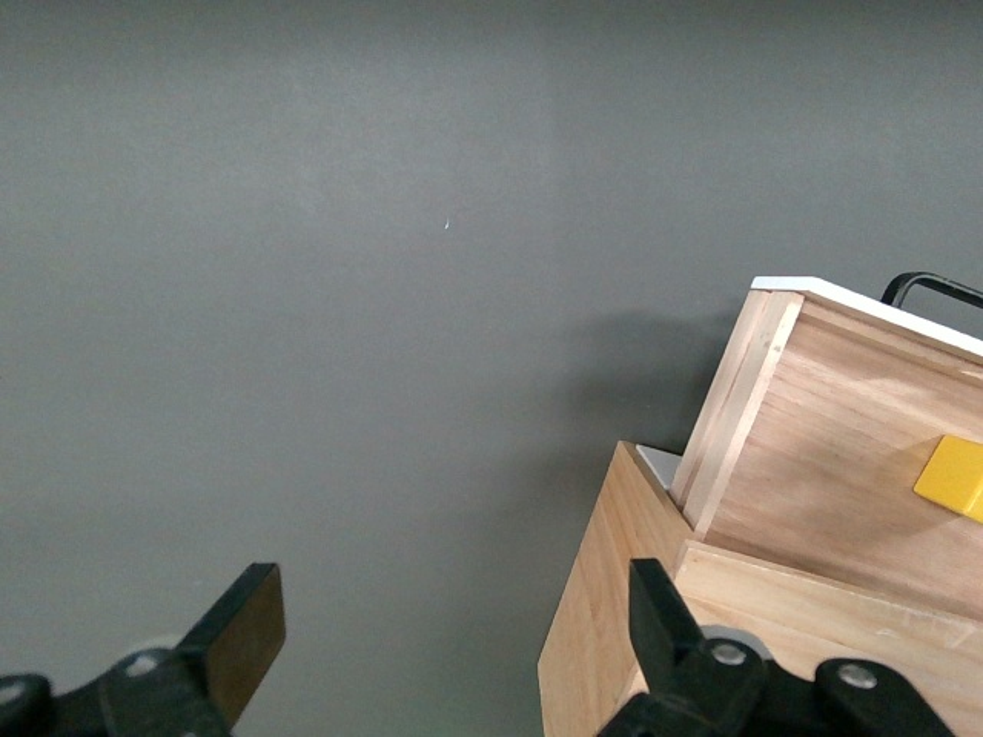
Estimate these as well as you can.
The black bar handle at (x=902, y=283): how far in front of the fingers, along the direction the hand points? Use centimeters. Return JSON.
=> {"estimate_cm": 23.4}
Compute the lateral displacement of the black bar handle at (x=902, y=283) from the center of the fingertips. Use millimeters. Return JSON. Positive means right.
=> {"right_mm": 277}
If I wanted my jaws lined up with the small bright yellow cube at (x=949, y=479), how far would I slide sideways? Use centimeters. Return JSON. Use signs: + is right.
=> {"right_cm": 33.6}
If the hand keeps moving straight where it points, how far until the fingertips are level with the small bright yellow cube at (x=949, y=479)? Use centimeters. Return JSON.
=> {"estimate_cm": 25.8}
